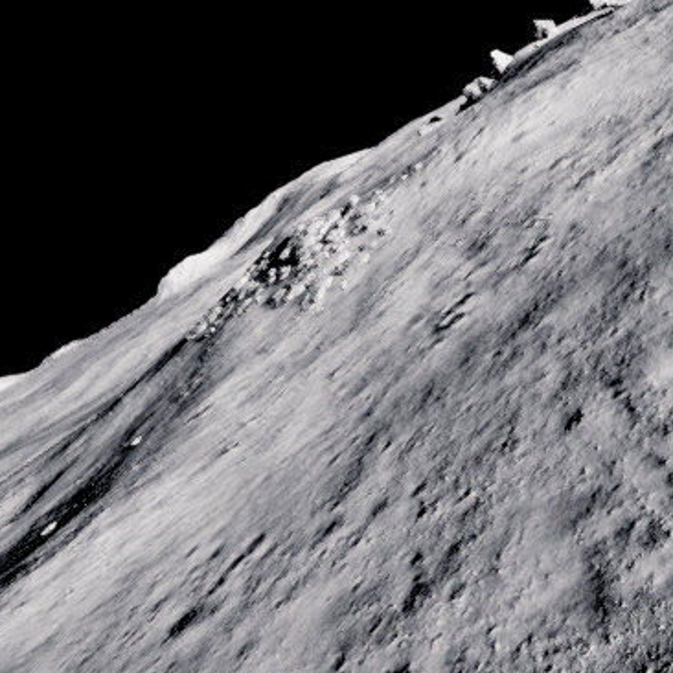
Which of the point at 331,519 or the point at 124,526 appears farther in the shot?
the point at 124,526

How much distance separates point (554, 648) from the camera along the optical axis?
7869 millimetres

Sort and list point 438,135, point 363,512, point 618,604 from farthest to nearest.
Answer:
point 438,135 > point 363,512 > point 618,604

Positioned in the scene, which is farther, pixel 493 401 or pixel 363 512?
pixel 493 401

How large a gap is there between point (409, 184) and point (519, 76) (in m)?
33.0

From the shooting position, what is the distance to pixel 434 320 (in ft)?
62.6

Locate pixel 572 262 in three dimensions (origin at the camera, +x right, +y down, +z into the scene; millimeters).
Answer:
(6331, -1976, 17313)

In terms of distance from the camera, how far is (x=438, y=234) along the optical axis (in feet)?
83.4

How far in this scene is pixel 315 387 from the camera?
65.4 ft

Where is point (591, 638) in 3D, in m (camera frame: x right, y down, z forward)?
(3.17, 3.86, 7.76)

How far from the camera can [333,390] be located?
18871mm

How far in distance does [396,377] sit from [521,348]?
12.1 ft

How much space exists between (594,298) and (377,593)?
8987 millimetres

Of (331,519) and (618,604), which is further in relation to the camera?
(331,519)

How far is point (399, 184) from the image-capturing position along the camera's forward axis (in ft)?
108

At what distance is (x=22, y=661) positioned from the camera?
14.0m

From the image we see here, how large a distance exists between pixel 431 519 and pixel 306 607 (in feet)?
9.49

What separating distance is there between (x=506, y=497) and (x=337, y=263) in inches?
767

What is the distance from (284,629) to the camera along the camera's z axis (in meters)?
10.6

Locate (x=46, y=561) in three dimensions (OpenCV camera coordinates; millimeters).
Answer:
(-9896, 7699, 18548)

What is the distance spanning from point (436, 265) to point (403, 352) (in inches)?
219

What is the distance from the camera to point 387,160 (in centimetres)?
5422

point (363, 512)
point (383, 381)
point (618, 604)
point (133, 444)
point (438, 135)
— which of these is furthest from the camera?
point (438, 135)
